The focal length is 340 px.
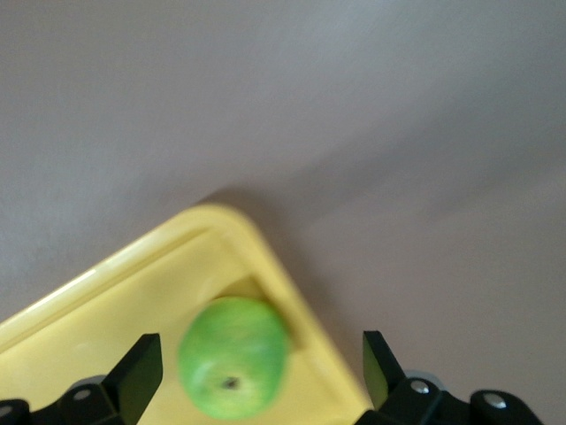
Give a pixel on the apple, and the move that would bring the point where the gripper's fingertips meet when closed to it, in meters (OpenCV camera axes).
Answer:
(234, 358), offset (-0.022, 0.035, 0.060)

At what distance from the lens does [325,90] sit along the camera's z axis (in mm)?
226

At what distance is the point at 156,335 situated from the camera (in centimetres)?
14.7

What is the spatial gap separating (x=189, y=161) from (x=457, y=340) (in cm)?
25.9

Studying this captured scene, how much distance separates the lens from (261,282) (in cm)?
24.8

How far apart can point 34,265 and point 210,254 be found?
0.135m

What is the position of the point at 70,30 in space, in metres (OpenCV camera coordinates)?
(-0.134, -0.114, 0.211)

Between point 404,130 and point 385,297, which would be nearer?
point 404,130

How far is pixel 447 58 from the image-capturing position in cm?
22.3

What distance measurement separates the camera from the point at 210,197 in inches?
9.57

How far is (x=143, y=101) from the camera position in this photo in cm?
22.4

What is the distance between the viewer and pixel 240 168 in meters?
0.239

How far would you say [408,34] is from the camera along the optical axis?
0.218 m

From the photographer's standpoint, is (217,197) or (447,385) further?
(447,385)

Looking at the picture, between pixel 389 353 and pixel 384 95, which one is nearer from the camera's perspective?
pixel 389 353

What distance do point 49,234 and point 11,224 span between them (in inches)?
1.04

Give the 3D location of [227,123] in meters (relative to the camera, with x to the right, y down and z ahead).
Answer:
(-0.039, -0.061, 0.230)

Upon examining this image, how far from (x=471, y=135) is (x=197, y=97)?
0.190 meters
